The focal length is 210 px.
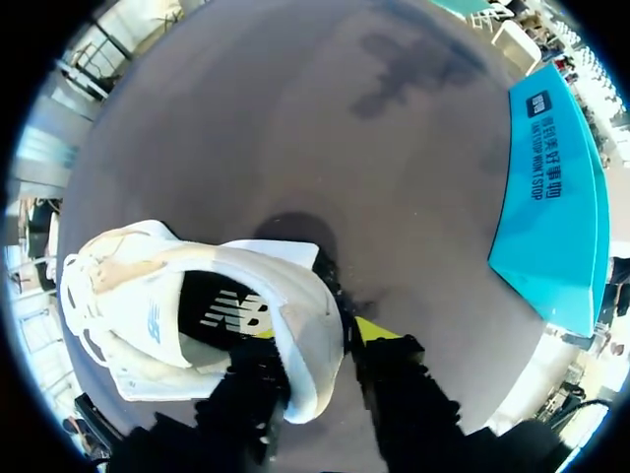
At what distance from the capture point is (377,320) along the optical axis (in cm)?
17.6

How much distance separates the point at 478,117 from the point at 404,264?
0.754 feet

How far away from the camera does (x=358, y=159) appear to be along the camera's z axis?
0.170 m

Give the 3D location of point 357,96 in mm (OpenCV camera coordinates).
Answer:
(29, -145, 168)

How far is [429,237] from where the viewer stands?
17.9 centimetres

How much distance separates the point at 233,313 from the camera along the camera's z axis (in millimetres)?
125

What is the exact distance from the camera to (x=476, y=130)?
7.27 inches

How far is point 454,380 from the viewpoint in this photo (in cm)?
19.2

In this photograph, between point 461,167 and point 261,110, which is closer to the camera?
point 261,110

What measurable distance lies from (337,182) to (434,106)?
0.510 ft

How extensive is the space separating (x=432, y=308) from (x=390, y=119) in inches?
7.57

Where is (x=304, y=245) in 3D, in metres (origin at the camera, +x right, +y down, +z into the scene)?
(-0.018, 0.003, 0.157)

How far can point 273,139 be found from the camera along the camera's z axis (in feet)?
0.529

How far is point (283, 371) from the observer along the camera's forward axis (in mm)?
68

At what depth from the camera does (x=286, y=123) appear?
0.162 metres

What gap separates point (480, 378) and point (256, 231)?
0.366m

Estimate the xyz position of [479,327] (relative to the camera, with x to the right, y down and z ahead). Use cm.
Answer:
(18.8, 10.6, 19.2)

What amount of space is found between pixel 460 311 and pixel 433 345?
0.154 feet

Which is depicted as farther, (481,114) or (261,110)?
(481,114)

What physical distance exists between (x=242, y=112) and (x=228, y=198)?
86 millimetres
